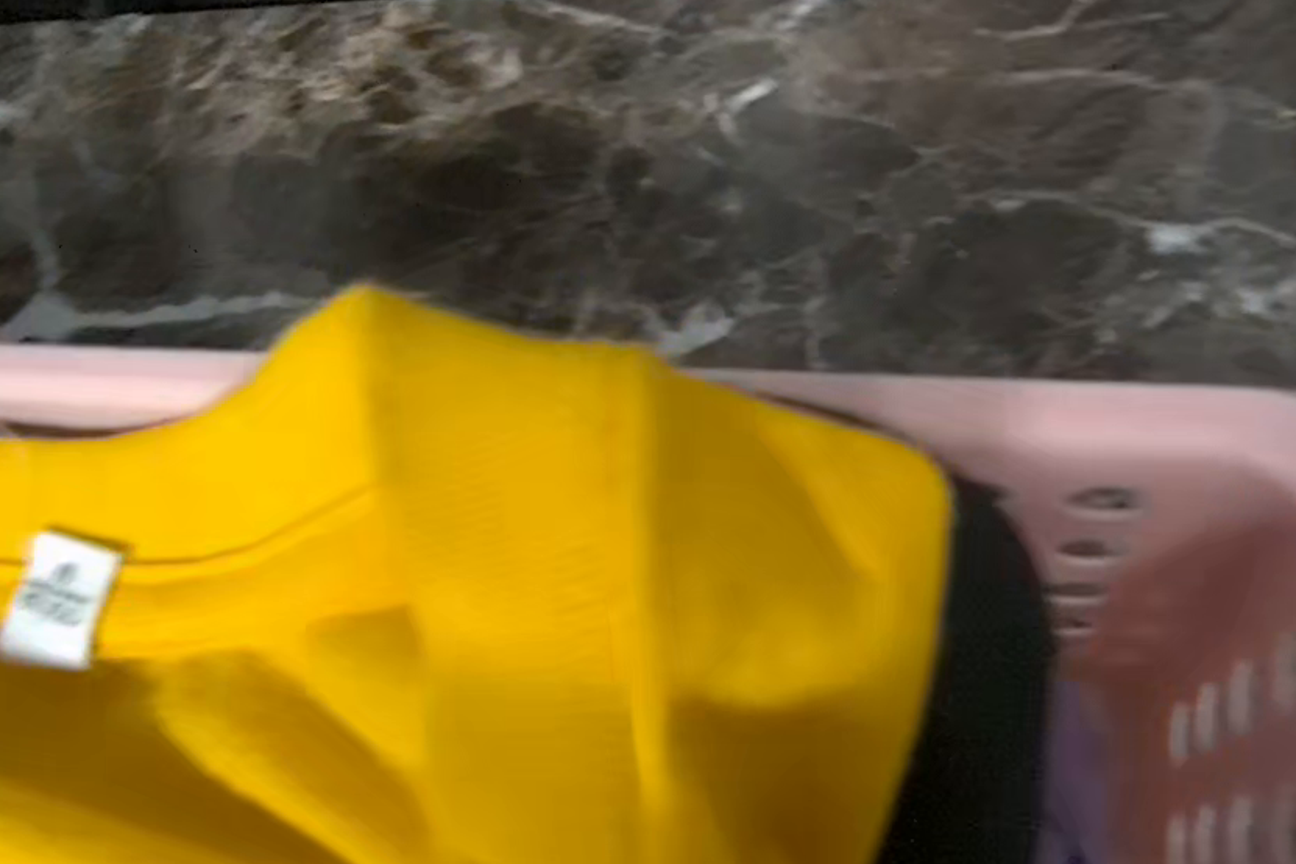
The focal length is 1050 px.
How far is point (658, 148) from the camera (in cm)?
23.5
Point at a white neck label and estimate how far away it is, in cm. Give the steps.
Position in the image: (56, 598)
Opposite edges: (37, 667), (79, 536)
Size in pixels = √((79 − 37)² + (667 − 536)²) = 138 px
Physical size ≈ 1.8 cm
Distance from the camera = focal length × physical size / size in pixels = 1050 × 1.8 / 138 = 13.7 cm
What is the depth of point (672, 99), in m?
0.24
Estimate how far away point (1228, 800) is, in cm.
12.5
